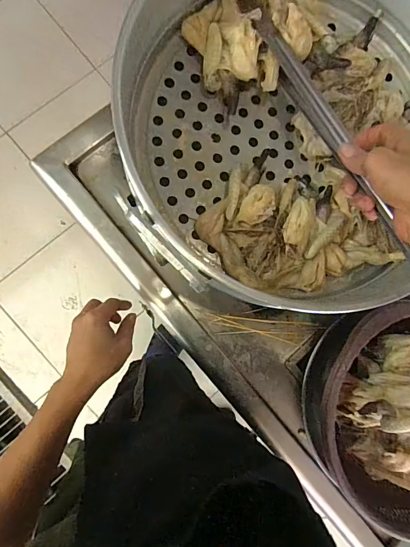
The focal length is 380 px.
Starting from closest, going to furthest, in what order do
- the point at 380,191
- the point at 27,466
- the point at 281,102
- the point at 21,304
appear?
the point at 380,191 → the point at 27,466 → the point at 281,102 → the point at 21,304

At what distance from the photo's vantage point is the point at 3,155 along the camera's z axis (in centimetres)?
139.5

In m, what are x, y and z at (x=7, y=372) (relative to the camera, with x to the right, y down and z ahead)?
(-0.687, 0.344, 1.330)

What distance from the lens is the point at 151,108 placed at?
0.467m

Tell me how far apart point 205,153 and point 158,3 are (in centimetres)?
16.1

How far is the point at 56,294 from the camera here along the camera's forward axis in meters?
1.347

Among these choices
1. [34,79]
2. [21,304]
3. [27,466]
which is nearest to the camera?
[27,466]

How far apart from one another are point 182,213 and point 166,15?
224mm

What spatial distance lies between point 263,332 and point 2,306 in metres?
1.054

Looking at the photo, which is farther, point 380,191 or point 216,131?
point 216,131

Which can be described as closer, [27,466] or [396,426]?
[27,466]

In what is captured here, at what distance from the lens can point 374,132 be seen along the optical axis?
395 mm

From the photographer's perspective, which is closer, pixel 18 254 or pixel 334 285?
pixel 334 285

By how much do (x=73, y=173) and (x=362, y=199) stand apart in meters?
0.445

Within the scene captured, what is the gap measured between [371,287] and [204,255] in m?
0.216

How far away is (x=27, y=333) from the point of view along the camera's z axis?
4.365 ft

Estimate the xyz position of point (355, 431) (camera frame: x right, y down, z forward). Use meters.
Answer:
(0.235, 0.246, 0.575)

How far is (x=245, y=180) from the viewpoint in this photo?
0.450 m

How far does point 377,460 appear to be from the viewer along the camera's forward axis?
0.552 meters

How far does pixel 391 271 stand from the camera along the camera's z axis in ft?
1.515

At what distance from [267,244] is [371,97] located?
244 millimetres

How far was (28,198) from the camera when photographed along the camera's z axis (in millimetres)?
1469

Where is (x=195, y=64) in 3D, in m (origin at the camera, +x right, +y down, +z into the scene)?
(-0.012, -0.267, 0.482)
